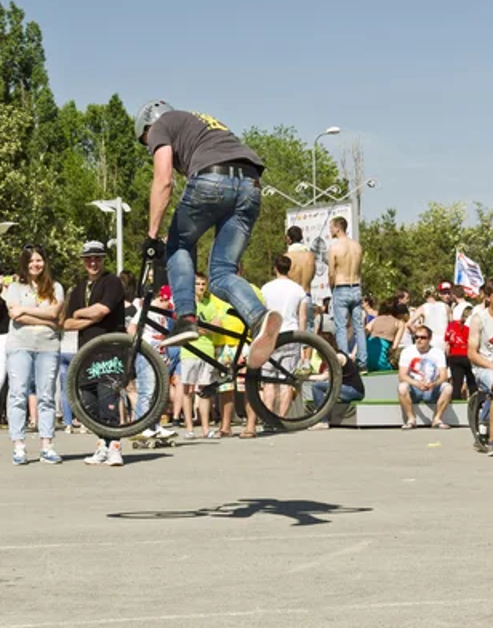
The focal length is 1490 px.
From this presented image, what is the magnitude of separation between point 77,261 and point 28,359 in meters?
64.1

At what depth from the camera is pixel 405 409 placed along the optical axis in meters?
20.4

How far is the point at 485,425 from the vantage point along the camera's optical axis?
1704cm

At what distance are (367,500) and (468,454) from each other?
4939 millimetres

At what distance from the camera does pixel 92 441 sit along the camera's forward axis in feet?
60.9

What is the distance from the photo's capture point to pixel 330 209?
1163 inches

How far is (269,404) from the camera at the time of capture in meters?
9.86

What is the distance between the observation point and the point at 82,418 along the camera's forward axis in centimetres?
989

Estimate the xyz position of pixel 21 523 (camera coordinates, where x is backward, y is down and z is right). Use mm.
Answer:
(-10110, 1420, -1529)

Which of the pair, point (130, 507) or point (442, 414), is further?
point (442, 414)

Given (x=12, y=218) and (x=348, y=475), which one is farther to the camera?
(x=12, y=218)

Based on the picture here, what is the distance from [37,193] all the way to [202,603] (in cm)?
6791

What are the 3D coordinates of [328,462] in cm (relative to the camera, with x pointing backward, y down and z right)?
(-1509, 149, 83)

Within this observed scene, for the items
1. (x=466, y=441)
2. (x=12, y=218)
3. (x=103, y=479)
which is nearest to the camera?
(x=103, y=479)

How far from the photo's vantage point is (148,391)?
978cm

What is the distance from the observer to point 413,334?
2053cm

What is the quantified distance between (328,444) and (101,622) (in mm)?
11387

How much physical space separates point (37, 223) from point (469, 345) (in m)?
59.3

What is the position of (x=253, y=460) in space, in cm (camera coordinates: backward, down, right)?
(-1539, 151, 7)

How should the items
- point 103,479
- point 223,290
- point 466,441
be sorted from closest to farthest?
1. point 223,290
2. point 103,479
3. point 466,441

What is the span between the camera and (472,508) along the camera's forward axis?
1071 cm

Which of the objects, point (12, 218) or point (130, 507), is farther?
point (12, 218)

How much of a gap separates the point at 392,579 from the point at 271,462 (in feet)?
25.0
